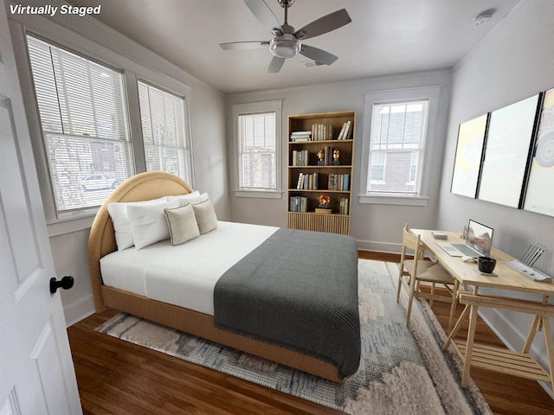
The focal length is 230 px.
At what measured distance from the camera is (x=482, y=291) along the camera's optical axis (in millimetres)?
2199

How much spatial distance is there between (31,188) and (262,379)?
1.57 metres

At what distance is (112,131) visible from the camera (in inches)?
89.1

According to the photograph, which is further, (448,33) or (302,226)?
(302,226)

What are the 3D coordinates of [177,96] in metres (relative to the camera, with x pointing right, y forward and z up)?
(-1.36, 3.06, 1.51)

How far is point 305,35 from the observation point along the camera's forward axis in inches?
63.4

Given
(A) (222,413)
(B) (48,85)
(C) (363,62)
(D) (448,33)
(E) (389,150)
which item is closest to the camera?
(A) (222,413)

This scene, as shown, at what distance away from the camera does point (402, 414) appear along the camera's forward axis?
4.12 feet

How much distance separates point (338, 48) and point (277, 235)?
2.18 m

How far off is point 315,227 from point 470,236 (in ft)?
6.71

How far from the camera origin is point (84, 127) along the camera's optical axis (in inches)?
79.5

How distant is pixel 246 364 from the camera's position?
1.57 meters

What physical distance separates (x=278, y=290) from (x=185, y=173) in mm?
2542

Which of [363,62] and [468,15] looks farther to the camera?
[363,62]

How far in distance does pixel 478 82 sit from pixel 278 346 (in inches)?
126

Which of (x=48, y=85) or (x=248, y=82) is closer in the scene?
(x=48, y=85)

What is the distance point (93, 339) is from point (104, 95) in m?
2.18

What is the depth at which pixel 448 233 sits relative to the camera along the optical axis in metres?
2.25

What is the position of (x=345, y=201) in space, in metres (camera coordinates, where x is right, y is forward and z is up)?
(1.08, 3.52, 0.09)

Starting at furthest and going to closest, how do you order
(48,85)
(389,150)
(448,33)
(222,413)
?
(389,150) > (448,33) > (48,85) > (222,413)

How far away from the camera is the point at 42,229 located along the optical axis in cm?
85

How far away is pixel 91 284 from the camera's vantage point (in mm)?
2027

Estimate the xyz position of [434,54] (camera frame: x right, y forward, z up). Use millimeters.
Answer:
(1836, 2631, 1786)
